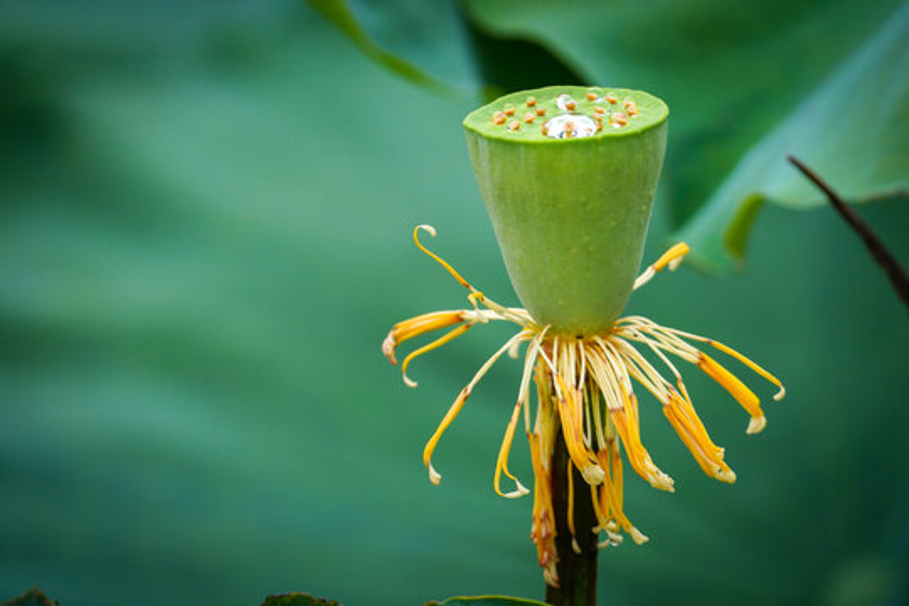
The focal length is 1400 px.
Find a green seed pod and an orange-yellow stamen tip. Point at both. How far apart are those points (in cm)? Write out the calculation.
Green seed pod: at (569, 196), depth ≈ 23.5 cm
Orange-yellow stamen tip: at (736, 391), depth ≈ 25.2 cm
Gap in the image plane ≈ 4.6 cm
Depth gap = 25.2 − 23.5 = 1.7 cm
Straight-line distance = √(gap in the image plane² + depth gap²) = √(4.6² + 1.7²) = 4.9 cm
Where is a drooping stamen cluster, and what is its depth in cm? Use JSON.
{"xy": [588, 404], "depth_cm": 26.1}
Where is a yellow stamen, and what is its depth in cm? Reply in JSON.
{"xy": [458, 408], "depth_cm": 25.5}
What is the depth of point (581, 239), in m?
0.241
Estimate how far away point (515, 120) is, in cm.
24.2
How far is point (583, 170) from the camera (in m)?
0.232
